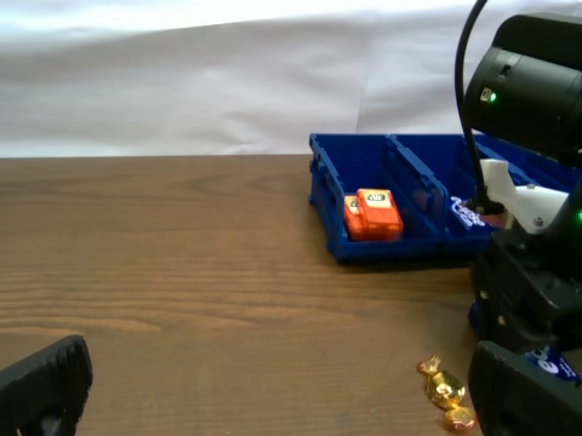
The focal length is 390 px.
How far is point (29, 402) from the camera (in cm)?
7.8
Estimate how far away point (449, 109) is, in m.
0.592
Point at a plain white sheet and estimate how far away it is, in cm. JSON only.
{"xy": [84, 78], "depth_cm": 53.1}
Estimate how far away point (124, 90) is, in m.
0.543
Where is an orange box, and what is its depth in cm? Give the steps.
Pixel: (381, 218)
Edges: (361, 216), (397, 210)
Size in pixels = √((397 − 361)² + (216 − 210)²) = 36 px
Real size ≈ 3.7 cm
Depth = focal length × real size ÷ size in pixels = 390 × 3.7 ÷ 36 = 40.1 cm
